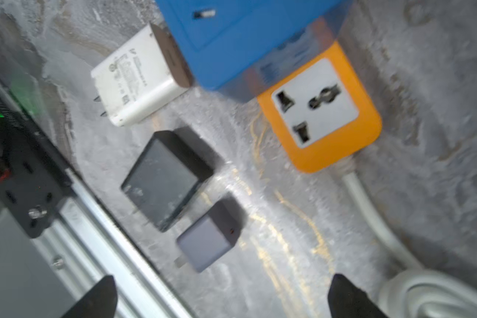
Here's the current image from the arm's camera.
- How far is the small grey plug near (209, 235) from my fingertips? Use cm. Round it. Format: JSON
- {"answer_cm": 7}
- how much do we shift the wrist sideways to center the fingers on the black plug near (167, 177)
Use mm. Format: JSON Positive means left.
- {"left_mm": 42}
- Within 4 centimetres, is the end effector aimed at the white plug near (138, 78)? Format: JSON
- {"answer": false}
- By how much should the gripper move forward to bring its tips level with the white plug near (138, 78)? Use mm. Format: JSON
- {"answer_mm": 109}
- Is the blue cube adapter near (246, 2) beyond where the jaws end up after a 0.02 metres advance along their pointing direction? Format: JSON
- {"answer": true}
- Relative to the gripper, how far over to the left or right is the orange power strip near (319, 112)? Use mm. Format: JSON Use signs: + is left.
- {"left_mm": -47}
